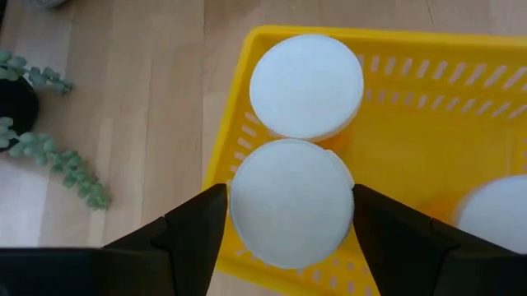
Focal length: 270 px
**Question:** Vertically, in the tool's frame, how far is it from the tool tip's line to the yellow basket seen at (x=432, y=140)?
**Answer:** up: 0.011 m

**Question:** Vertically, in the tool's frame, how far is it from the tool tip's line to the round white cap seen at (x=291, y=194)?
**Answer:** up: 0.011 m

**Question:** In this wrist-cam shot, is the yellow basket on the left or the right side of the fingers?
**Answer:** right

